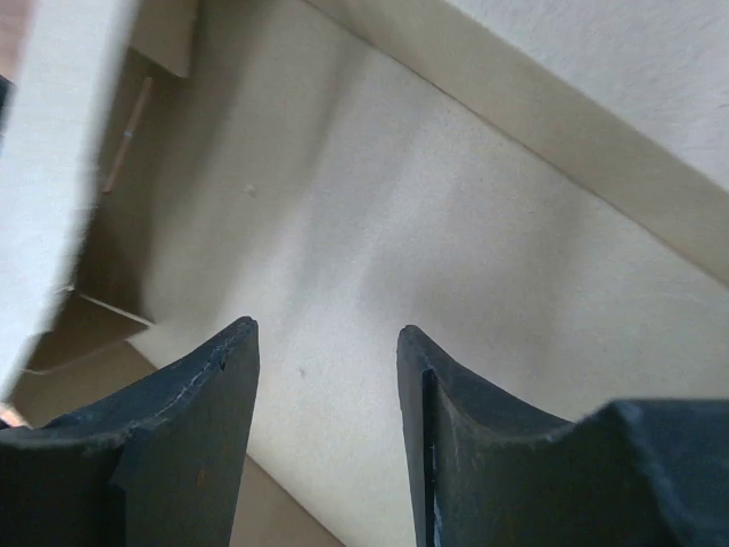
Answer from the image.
Of the raised wall located at (39, 171) and the box floor located at (415, 228), the shallower in depth is the raised wall.
From the lens, the spot at pixel (722, 147) is about 141 mm away.
From the viewpoint of this photo, the spot at pixel (566, 222) is 159 mm away.
